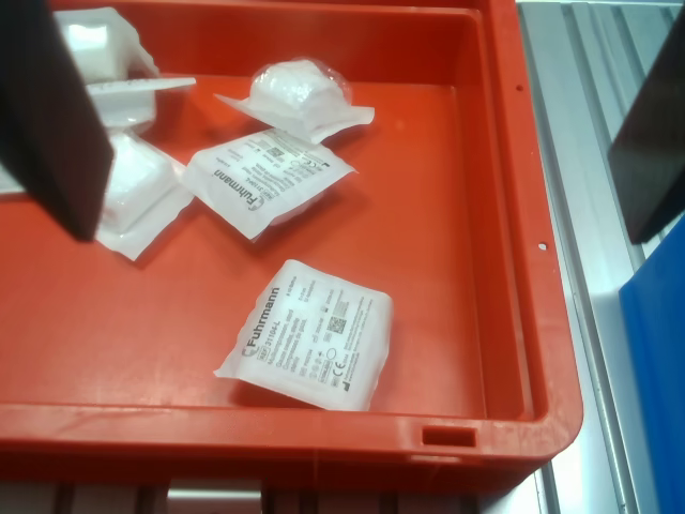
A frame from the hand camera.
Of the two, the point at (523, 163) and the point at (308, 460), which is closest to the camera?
the point at (308, 460)
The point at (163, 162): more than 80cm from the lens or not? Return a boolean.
false
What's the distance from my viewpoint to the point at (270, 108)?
approximately 39.9cm
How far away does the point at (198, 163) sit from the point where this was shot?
approximately 38.6cm
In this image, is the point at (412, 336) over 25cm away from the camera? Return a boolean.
true
